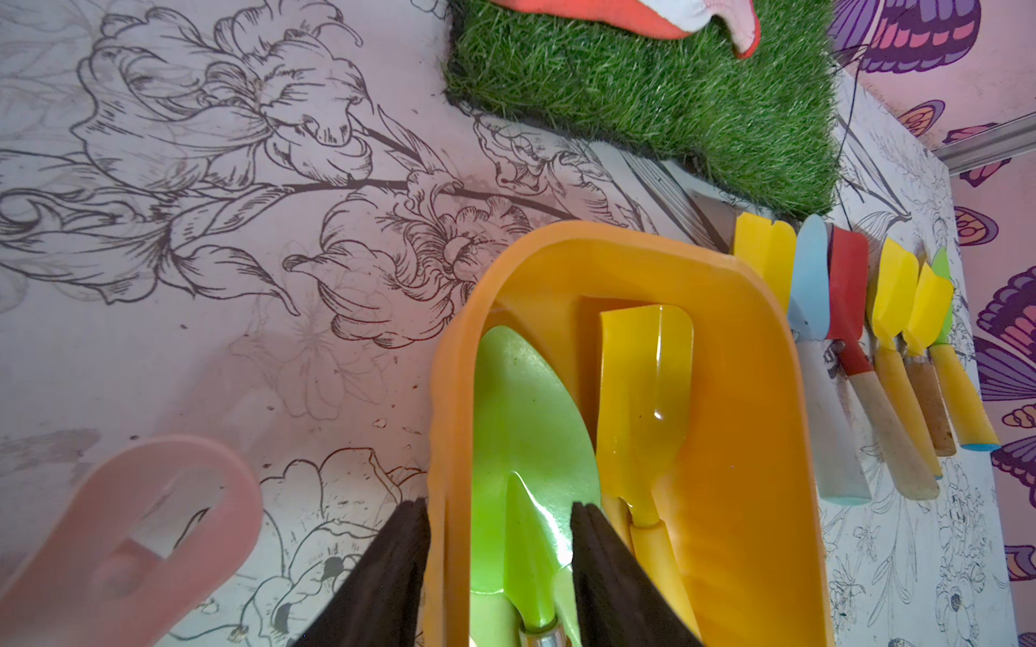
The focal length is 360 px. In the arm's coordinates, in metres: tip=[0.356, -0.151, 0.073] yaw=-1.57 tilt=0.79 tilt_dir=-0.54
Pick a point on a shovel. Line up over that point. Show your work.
Shovel: at (649, 333)
Going straight down, the gripper lands at: (463, 496)
Gap right in the image ≈ 0.083 m
Gap up in the image ≈ 0.055 m
Image right, in the arm's axes = (cos(yaw), sin(yaw)) = (cos(-1.57), sin(-1.57)) = (0.001, -1.000)
Image up, in the arm's axes = (-sin(yaw), cos(yaw)) = (1.000, 0.001)
Move = gap right · image right + gap up · image up = 0.083 · (0.001, -1.000) + 0.055 · (1.000, 0.001) = (0.055, -0.083) m
New position = tip + move = (0.356, -0.151) + (0.055, -0.083) = (0.411, -0.234) m
Distance to move = √(0.055² + (-0.083)²) = 0.100 m
Already lined up (within 0.02 m)? 0.100 ≥ 0.02, so no
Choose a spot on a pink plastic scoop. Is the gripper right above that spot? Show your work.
Pink plastic scoop: at (95, 591)
Going straight down, the gripper lands at: (463, 496)
Gap right in the image ≈ -0.086 m
Gap up in the image ≈ -0.009 m
Image right, in the arm's axes = (cos(yaw), sin(yaw)) = (cos(-1.57), sin(-1.57)) = (0.001, -1.000)
Image up, in the arm's axes = (-sin(yaw), cos(yaw)) = (1.000, 0.001)
Move = gap right · image right + gap up · image up = -0.086 · (0.001, -1.000) + (-0.009) · (1.000, 0.001) = (-0.009, 0.086) m
New position = tip + move = (0.356, -0.151) + (-0.009, 0.086) = (0.347, -0.065) m
Distance to move = √((-0.009)² + 0.086²) = 0.086 m
Lined up (within 0.02 m)? 0.086 ≥ 0.02, so no
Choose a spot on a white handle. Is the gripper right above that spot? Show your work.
White handle: at (843, 488)
Going straight down, the gripper lands at: (463, 496)
Gap right in the image ≈ 0.251 m
Gap up in the image ≈ -0.025 m (measured parallel to the ground, though from here the point appears above the landing spot)
Image right, in the arm's axes = (cos(yaw), sin(yaw)) = (cos(-1.57), sin(-1.57)) = (0.001, -1.000)
Image up, in the arm's axes = (-sin(yaw), cos(yaw)) = (1.000, 0.001)
Move = gap right · image right + gap up · image up = 0.251 · (0.001, -1.000) + (-0.025) · (1.000, 0.001) = (-0.025, -0.251) m
New position = tip + move = (0.356, -0.151) + (-0.025, -0.251) = (0.331, -0.402) m
Distance to move = √((-0.025)² + (-0.251)²) = 0.252 m
Lined up (within 0.02 m)? 0.252 ≥ 0.02, so no
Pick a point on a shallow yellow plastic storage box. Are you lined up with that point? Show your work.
Shallow yellow plastic storage box: at (735, 497)
Going straight down, the gripper lands at: (463, 496)
Gap right in the image ≈ 0.124 m
Gap up in the image ≈ -0.013 m
Image right, in the arm's axes = (cos(yaw), sin(yaw)) = (cos(-1.57), sin(-1.57)) = (0.001, -1.000)
Image up, in the arm's axes = (-sin(yaw), cos(yaw)) = (1.000, 0.001)
Move = gap right · image right + gap up · image up = 0.124 · (0.001, -1.000) + (-0.013) · (1.000, 0.001) = (-0.013, -0.124) m
New position = tip + move = (0.356, -0.151) + (-0.013, -0.124) = (0.343, -0.275) m
Distance to move = √((-0.013)² + (-0.124)²) = 0.125 m
Lined up (within 0.02 m)? 0.125 ≥ 0.02, so no
